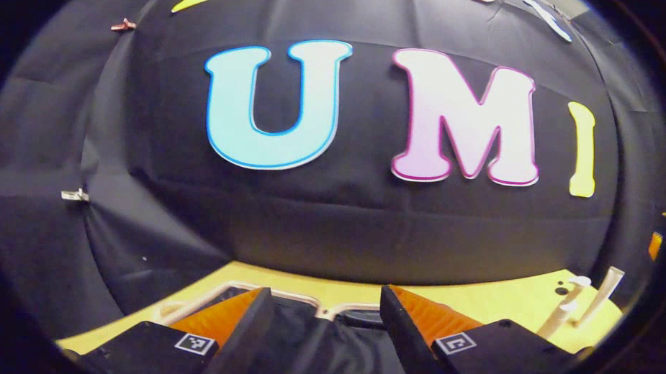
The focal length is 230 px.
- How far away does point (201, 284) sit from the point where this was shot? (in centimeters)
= 49.2
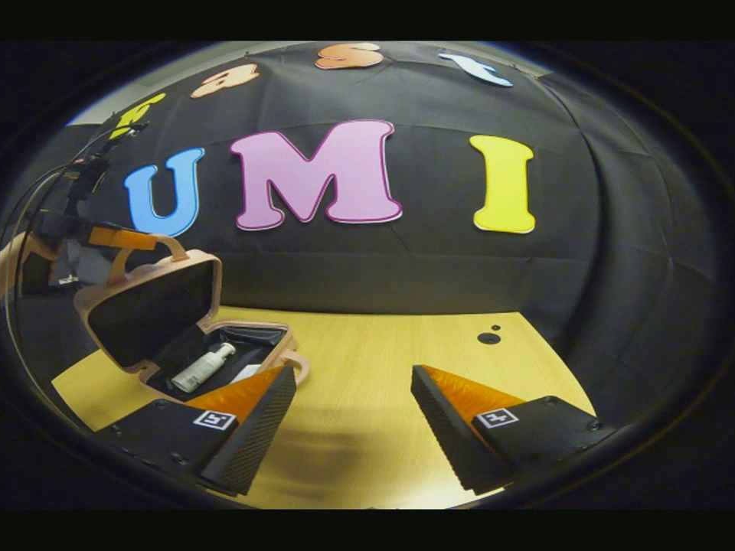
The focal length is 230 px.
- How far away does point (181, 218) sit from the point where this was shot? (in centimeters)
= 45.4
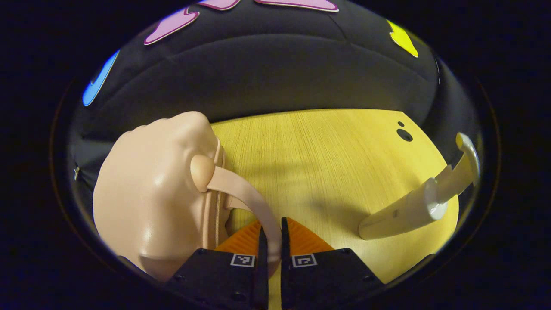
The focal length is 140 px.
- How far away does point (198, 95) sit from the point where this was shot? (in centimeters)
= 25.6
